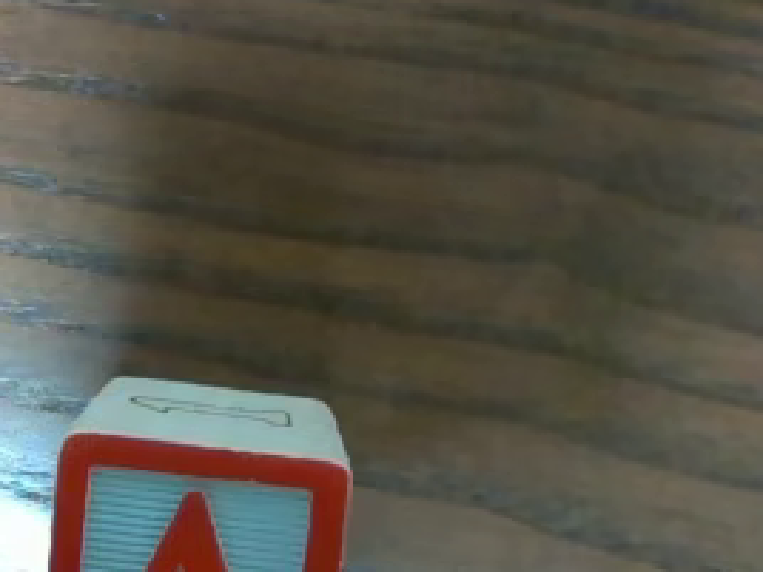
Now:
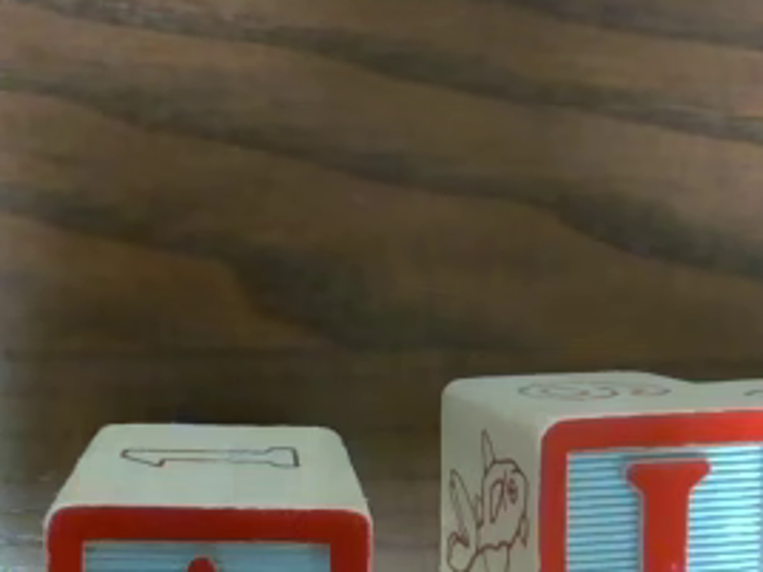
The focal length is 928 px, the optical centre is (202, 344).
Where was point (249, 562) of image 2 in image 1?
moved
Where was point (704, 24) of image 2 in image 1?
out of view
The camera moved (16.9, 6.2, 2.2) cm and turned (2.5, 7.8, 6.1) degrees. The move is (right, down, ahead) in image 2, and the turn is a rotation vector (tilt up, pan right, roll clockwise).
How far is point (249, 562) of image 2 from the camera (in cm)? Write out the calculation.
Match in image 1: it moved, so can't triangulate
Estimated depth ~ 8.3 cm
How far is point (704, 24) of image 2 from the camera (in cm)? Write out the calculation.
Match in image 1: out of view, so can't triangulate
Estimated depth ~ 12.3 cm
